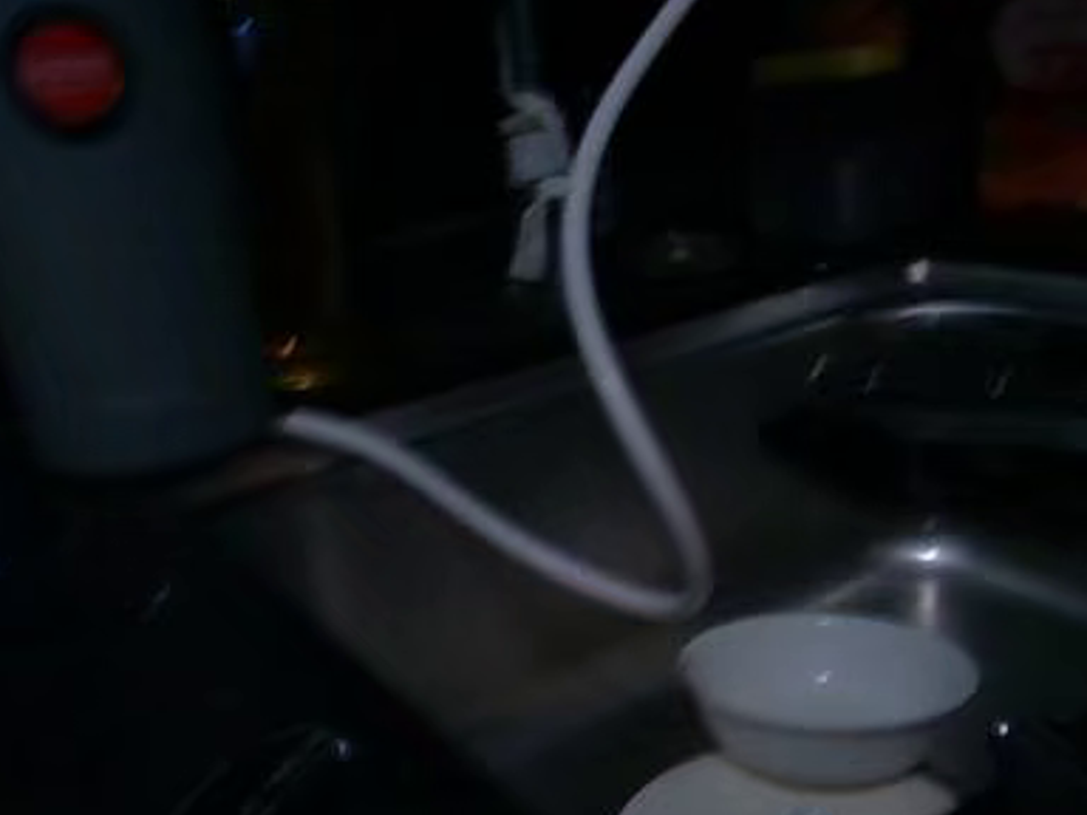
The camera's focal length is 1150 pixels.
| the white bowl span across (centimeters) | 13.4 |
